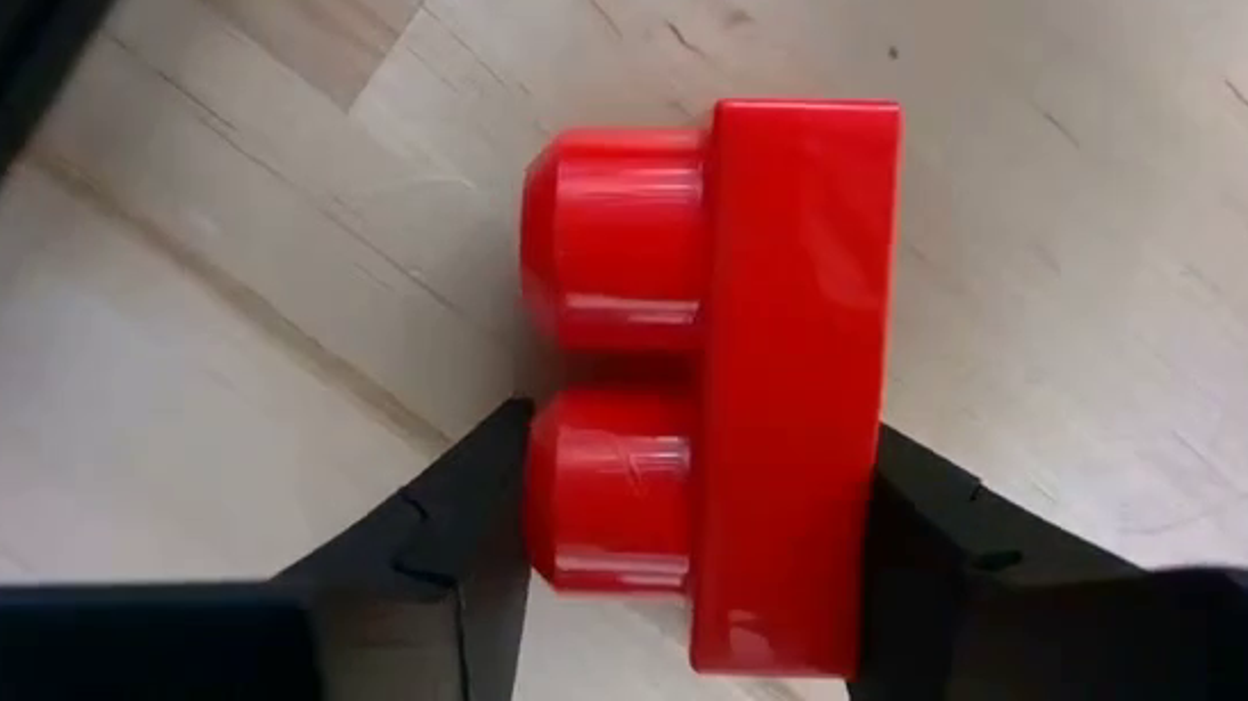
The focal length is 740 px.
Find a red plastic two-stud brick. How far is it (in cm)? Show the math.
Pixel: (706, 236)
Edges: (685, 591), (715, 113)
Size in pixels = √((715 − 685)² + (591 − 113)²) = 479 px
True size ≈ 5.1 cm
Distance from the camera = focal length × true size ÷ size in pixels = 740 × 5.1 ÷ 479 = 7.9 cm
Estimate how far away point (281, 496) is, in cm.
11.1
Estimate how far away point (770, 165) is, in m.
0.073
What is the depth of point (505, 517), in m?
0.075
